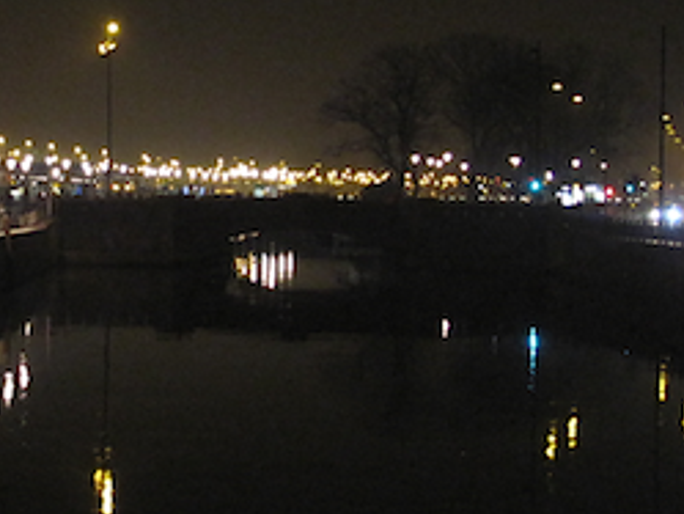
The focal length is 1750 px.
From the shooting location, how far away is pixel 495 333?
54.8 m

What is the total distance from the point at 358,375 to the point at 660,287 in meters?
20.5

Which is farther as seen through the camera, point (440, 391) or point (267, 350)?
point (267, 350)

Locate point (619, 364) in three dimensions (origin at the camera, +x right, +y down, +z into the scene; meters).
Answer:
(6.92, 2.69, 45.54)

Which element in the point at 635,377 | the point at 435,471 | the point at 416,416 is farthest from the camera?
the point at 635,377

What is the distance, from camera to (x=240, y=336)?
51824 mm

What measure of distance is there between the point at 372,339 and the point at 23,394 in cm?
1737

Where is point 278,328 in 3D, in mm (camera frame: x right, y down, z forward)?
(-1991, 2240, 55197)

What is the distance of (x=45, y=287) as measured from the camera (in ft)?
230

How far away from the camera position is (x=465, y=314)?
6217 centimetres

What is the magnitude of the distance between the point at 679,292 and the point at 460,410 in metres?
22.6

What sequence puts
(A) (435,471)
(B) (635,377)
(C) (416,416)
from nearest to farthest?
1. (A) (435,471)
2. (C) (416,416)
3. (B) (635,377)

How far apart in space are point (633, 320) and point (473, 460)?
30.1m

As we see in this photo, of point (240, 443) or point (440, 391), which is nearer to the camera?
point (240, 443)

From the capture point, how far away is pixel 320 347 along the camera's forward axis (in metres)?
48.9

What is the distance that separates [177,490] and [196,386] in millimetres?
13405

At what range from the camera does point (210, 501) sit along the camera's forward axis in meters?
24.5

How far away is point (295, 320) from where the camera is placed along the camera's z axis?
58808 mm

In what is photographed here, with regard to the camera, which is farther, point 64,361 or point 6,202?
point 6,202

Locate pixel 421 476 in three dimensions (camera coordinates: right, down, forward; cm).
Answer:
(120, 337, 2735)

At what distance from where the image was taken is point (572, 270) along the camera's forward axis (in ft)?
260

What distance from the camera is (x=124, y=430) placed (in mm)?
31370

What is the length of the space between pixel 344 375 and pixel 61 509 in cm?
1859
